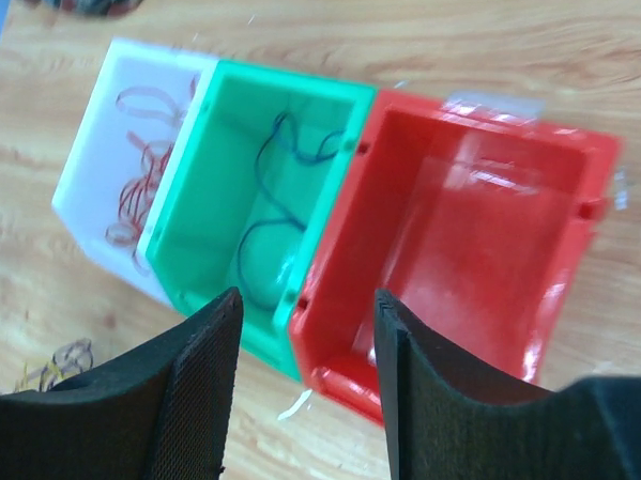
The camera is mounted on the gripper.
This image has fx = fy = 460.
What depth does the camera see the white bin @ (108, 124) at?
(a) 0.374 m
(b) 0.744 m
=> a
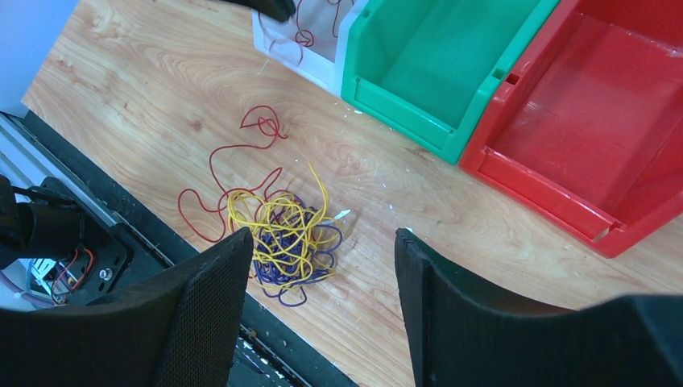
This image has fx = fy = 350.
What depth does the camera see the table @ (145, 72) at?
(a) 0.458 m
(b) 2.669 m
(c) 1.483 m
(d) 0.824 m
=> a
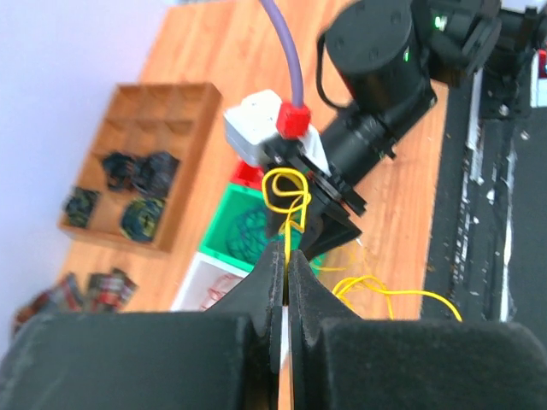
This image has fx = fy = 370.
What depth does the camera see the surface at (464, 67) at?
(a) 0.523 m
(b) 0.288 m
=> b
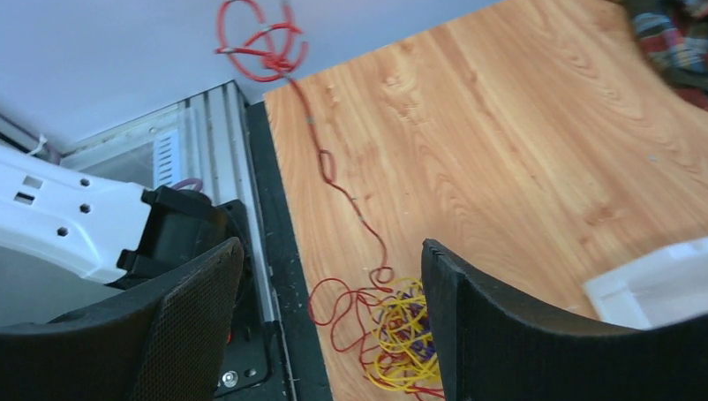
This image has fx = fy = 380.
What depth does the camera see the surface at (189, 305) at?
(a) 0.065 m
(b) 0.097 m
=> b
